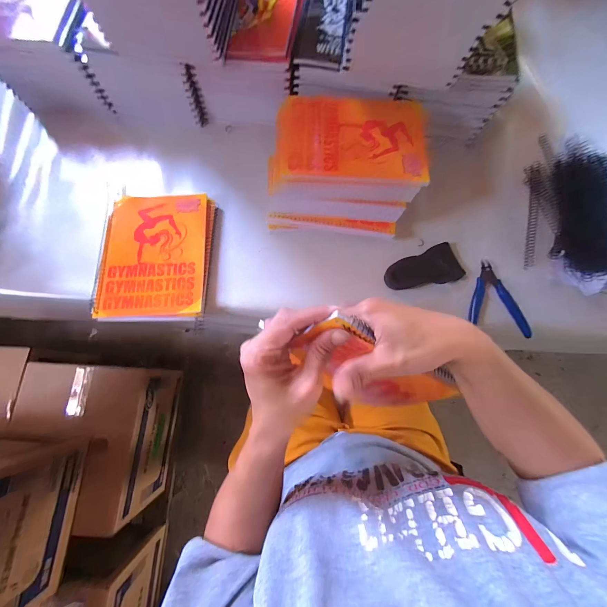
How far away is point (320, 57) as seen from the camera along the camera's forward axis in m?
0.395

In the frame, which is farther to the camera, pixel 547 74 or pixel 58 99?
pixel 547 74

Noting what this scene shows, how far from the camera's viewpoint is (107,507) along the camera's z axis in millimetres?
677

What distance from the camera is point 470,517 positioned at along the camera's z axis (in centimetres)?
20.5

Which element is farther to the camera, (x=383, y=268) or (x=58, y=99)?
(x=58, y=99)

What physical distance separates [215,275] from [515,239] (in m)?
0.476

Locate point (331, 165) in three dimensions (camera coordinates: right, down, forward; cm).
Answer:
(3.7, -18.6, 36.7)

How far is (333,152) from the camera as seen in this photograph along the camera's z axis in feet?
1.221

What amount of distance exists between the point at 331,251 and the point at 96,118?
0.478 m

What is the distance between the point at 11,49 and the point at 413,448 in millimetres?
878

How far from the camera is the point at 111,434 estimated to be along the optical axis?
0.731 metres

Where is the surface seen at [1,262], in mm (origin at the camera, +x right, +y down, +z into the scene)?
(-460, -62, 416)

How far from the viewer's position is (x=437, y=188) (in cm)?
45.8

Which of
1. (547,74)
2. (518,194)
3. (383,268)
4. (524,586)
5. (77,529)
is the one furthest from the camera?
(547,74)

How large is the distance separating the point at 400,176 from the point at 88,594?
3.542 ft

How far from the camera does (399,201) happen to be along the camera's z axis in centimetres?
38.5

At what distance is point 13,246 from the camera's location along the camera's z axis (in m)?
0.421

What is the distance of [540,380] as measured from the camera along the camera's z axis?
43.15 inches

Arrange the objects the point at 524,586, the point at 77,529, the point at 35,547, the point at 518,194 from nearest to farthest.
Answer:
the point at 524,586, the point at 518,194, the point at 35,547, the point at 77,529

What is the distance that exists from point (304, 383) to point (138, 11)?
547 millimetres

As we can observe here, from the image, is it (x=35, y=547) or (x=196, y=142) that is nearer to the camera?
(x=196, y=142)

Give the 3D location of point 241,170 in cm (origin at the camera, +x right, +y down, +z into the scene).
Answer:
(-10.7, -22.8, 46.9)

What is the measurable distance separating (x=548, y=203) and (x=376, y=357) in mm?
463
